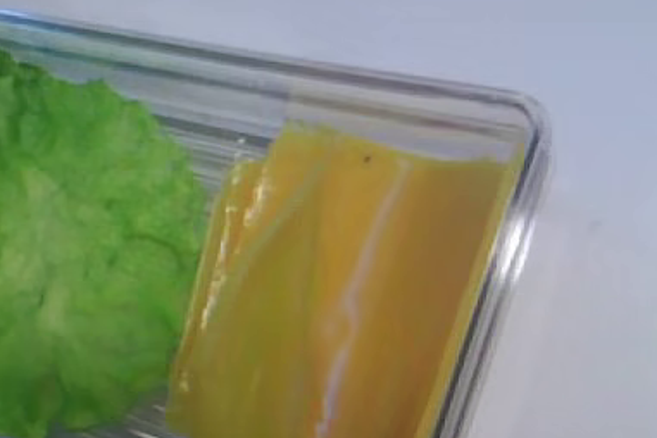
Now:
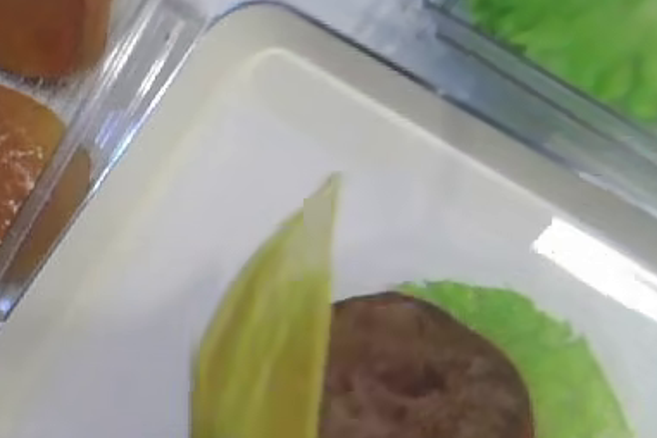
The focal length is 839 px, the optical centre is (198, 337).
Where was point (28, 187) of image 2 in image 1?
out of view
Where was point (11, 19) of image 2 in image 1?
out of view
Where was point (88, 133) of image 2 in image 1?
out of view
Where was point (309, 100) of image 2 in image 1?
out of view
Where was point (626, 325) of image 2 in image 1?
out of view
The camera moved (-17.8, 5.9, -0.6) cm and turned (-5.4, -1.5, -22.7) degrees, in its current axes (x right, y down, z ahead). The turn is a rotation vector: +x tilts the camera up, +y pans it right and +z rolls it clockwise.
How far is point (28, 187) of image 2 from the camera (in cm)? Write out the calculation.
In image 1: out of view, so can't triangulate
Depth ≈ 38.0 cm
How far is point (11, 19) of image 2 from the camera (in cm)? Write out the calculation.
In image 1: out of view, so can't triangulate
Depth ≈ 39.0 cm
